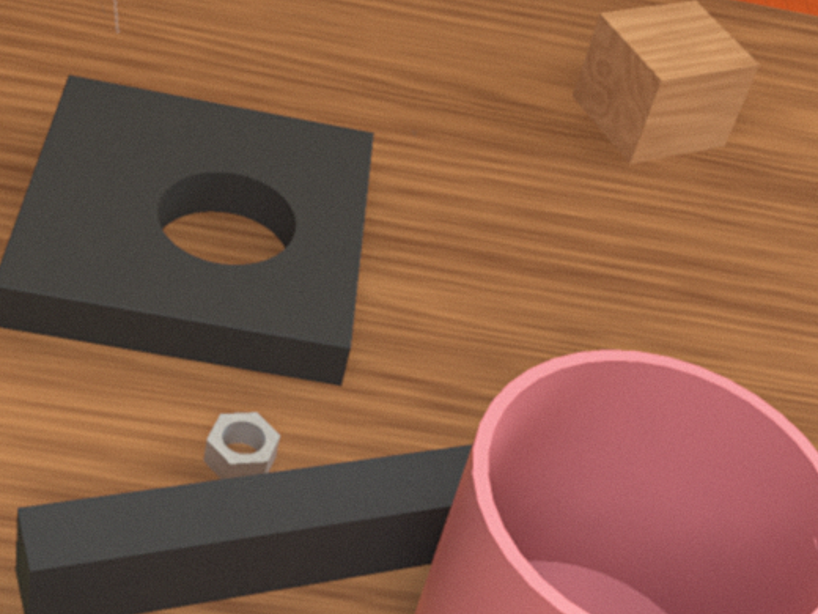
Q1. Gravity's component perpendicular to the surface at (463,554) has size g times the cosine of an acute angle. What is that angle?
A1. 90°

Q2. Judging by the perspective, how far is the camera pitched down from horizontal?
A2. 43°

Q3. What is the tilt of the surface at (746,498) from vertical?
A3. 0°

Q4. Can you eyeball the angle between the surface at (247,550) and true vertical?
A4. 0°

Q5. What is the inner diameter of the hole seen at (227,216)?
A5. 4 centimeters

